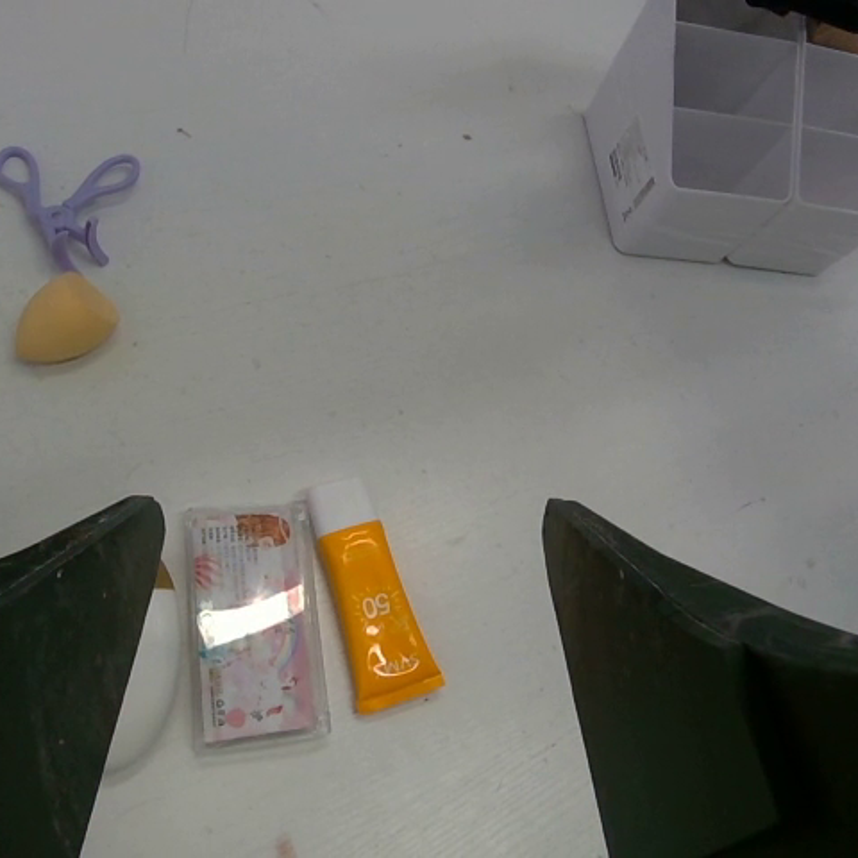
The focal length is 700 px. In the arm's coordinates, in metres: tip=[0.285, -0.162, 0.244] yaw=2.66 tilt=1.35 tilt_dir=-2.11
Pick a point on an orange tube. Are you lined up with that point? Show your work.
Orange tube: at (394, 665)
Going straight down, the gripper lands at: (259, 663)
Error right in the image ~ 0.066 m
Error up in the image ~ 0.001 m
Image right, in the arm's axes = (cos(yaw), sin(yaw)) = (cos(2.66), sin(2.66)) = (-0.886, 0.463)
Image up, in the arm's axes = (-sin(yaw), cos(yaw)) = (-0.463, -0.886)
Move = error right * image right + error up * image up = 0.066 * (-0.886, 0.463) + 0.001 * (-0.463, -0.886) = (-0.059, 0.030) m
Target = tip + move = (0.285, -0.162) + (-0.059, 0.030) = (0.226, -0.132) m
Distance to move = sqrt((-0.059)**2 + 0.030**2) = 0.066 m
Lined up (within 0.02 m)? 0.066 >= 0.02, so no
